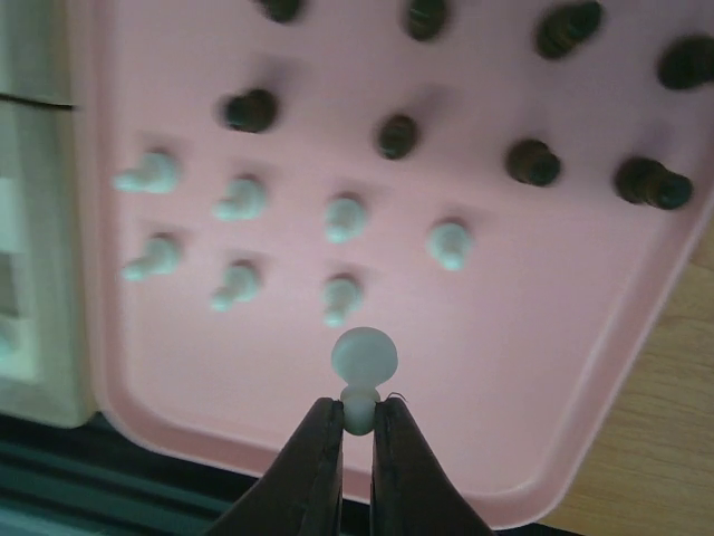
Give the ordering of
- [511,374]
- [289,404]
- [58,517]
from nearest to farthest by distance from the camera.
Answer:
[511,374] → [289,404] → [58,517]

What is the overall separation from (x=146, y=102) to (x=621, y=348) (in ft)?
0.68

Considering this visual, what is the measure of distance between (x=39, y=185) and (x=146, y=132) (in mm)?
42

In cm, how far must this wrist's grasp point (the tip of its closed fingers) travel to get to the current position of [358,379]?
1.0

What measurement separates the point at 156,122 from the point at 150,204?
3.3 centimetres

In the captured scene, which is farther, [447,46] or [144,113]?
[144,113]

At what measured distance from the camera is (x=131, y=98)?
0.536 ft

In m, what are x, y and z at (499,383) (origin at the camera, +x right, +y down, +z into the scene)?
(0.061, 0.050, 0.189)

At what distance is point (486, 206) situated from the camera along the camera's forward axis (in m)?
0.16

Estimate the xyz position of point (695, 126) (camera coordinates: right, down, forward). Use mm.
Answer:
(113, -47, 145)

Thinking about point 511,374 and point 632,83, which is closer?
point 632,83

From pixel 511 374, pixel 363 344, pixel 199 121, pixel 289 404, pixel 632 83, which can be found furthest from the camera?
pixel 289 404

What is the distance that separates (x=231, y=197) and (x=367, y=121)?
5.7cm

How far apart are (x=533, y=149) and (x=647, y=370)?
0.11 metres

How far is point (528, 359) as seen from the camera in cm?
18.3

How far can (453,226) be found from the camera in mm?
165

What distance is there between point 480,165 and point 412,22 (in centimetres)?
5.3

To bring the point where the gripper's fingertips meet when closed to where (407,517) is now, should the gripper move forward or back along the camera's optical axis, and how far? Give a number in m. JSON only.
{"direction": "back", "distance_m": 0.044}

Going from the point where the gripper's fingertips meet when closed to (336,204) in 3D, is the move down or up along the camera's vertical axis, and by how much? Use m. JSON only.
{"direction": "up", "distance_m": 0.057}

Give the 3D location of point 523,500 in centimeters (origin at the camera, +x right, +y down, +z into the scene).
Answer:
(7.9, 11.1, 20.6)

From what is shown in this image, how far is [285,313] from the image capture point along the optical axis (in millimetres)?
190

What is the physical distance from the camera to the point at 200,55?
155 millimetres

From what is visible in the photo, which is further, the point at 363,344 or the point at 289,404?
the point at 289,404

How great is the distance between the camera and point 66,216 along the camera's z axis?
163 millimetres

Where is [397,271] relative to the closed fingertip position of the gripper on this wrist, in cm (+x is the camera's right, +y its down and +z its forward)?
(1.5, -3.2, 8.1)

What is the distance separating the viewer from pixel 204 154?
168 millimetres

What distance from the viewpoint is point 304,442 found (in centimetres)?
6.8
